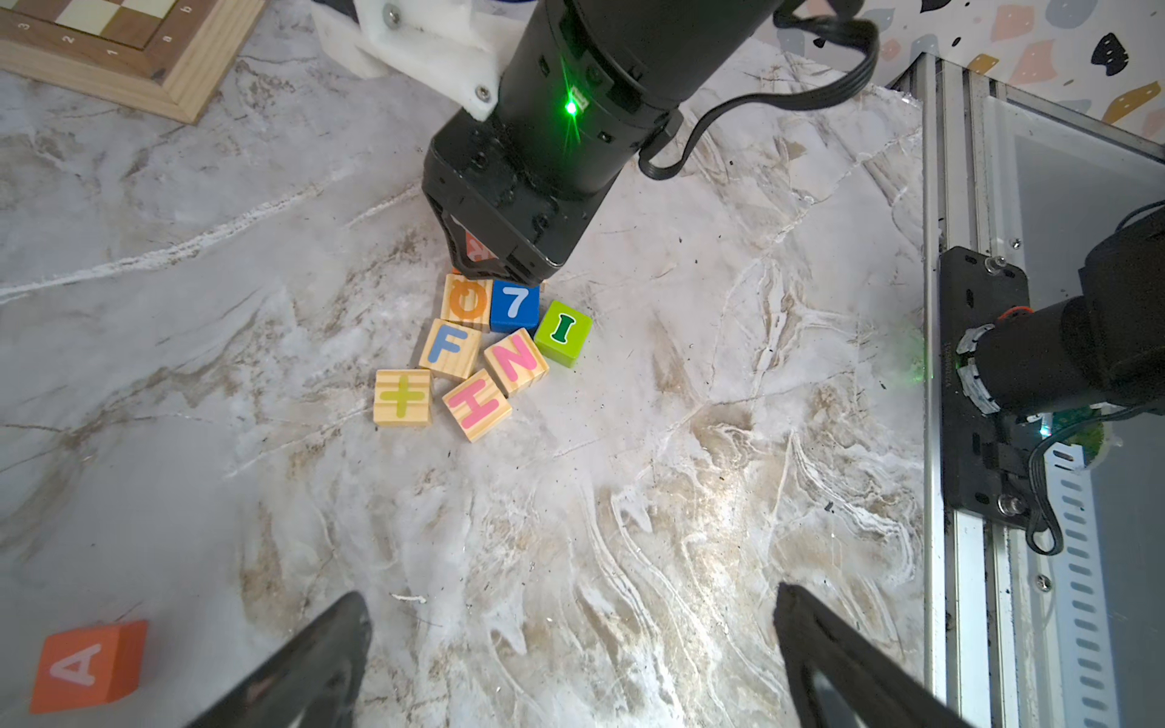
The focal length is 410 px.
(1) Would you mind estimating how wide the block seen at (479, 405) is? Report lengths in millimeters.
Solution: around 29 millimetres
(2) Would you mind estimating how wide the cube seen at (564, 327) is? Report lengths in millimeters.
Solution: around 29 millimetres
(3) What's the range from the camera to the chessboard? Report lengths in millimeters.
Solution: around 248 millimetres
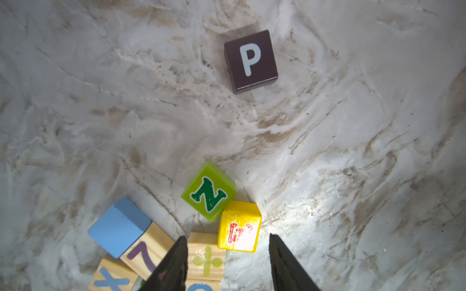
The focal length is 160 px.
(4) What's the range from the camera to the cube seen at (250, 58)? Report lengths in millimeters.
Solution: around 105 millimetres
